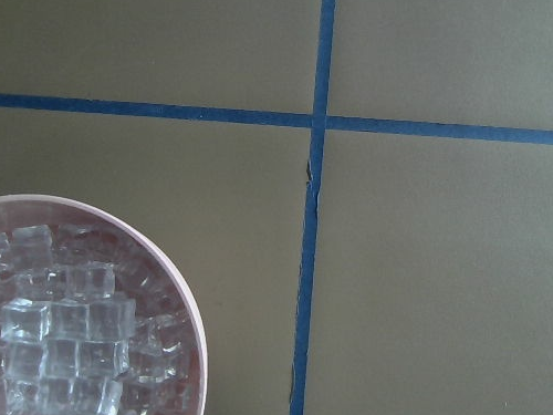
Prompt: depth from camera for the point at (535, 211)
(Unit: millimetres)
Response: 365

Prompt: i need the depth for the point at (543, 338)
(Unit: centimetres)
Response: 36.3

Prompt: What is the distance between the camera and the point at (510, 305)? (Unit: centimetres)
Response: 36.5

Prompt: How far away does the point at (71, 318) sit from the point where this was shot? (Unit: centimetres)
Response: 33.1

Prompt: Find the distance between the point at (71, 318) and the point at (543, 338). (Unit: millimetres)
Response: 326

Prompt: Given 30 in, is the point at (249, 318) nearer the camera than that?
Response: yes

